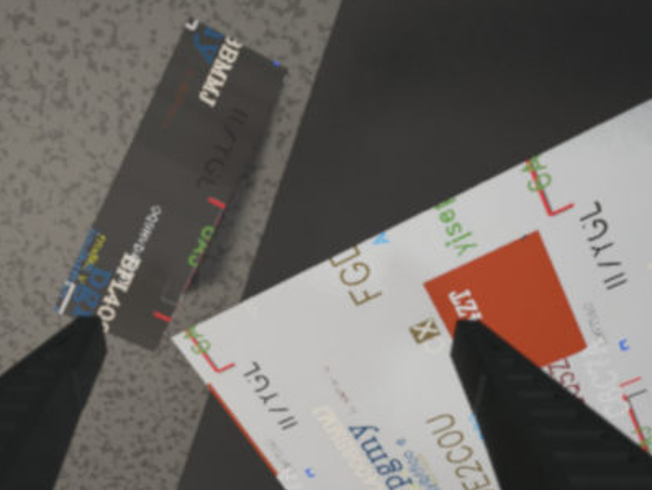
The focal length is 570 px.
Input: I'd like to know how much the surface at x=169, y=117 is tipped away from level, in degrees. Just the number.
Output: 20
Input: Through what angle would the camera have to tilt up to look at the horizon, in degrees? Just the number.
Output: 66
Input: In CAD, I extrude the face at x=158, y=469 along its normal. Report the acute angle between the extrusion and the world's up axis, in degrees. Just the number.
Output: 0
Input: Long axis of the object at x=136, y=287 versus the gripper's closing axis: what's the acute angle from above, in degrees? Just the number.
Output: 64
